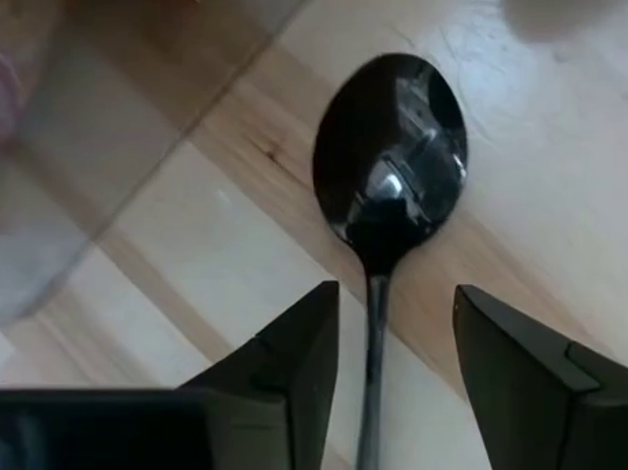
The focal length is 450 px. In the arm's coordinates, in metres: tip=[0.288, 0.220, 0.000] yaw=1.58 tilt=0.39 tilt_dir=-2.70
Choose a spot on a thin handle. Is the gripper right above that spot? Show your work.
Thin handle: at (374, 347)
Going straight down, the gripper lands at: (403, 295)
Gap right in the picture: about -0.008 m
Gap up in the picture: about -0.014 m
Picture right, in the arm's axes = (cos(yaw), sin(yaw)) = (cos(1.58), sin(1.58)) = (-0.009, 1.000)
Picture up, in the arm's axes = (-sin(yaw), cos(yaw)) = (-1.000, -0.009)
Move = gap right * picture right + gap up * picture up = -0.008 * (-0.009, 1.000) + (-0.014) * (-1.000, -0.009) = (0.014, -0.008) m
Goal = tip + move = (0.288, 0.220) + (0.014, -0.008) = (0.302, 0.212) m
Length of the move = sqrt(0.014^2 + (-0.008)^2) = 0.016 m
Lined up (within 0.02 m)? 0.016 < 0.02, so yes
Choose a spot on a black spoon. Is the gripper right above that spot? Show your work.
Black spoon: at (390, 141)
Going straight down, the gripper lands at: (403, 295)
Gap right in the picture: about -0.004 m
Gap up in the picture: about 0.040 m
Picture right, in the arm's axes = (cos(yaw), sin(yaw)) = (cos(1.58), sin(1.58)) = (-0.009, 1.000)
Picture up, in the arm's axes = (-sin(yaw), cos(yaw)) = (-1.000, -0.009)
Move = gap right * picture right + gap up * picture up = -0.004 * (-0.009, 1.000) + 0.040 * (-1.000, -0.009) = (-0.040, -0.004) m
Goal = tip + move = (0.288, 0.220) + (-0.040, -0.004) = (0.248, 0.216) m
Length of the move = sqrt((-0.040)^2 + (-0.004)^2) = 0.040 m
Lined up (within 0.02 m)? 0.040 >= 0.02, so no
